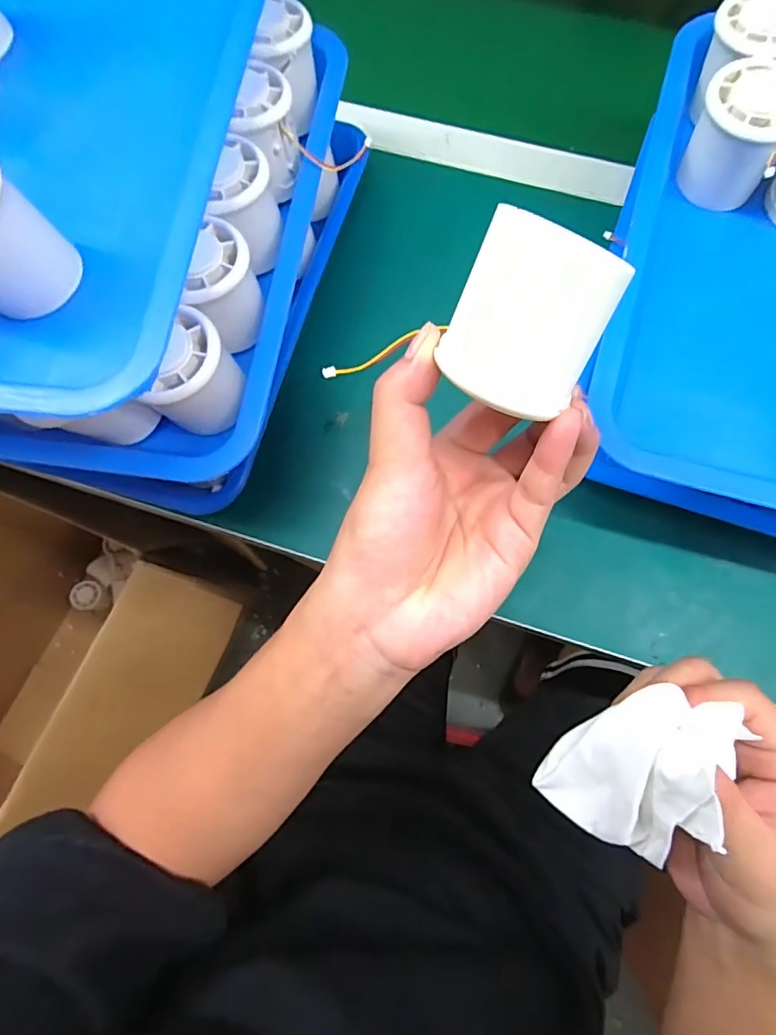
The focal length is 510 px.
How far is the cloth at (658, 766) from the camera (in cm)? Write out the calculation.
Endpoints: (532, 777), (724, 834)
True span ≈ 7.9 cm
Span in the image = √((724 − 532)² + (834 − 777)²) = 200 px
Distance = focal length × true span / span in the image = 510 × 7.9 / 200 = 20.1 cm
